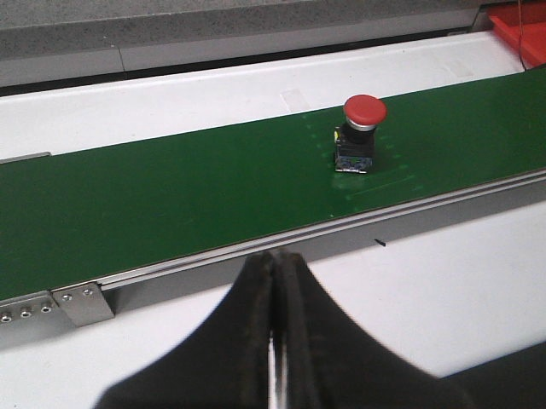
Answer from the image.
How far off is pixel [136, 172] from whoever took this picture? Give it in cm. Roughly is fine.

41 centimeters

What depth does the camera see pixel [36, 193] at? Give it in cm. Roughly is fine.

39 centimeters

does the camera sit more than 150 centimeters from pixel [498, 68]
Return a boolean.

false

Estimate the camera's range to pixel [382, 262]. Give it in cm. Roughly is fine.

44 centimeters

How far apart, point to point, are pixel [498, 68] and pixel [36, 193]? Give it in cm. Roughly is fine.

67 centimeters

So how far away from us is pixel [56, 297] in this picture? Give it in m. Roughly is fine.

0.33 meters

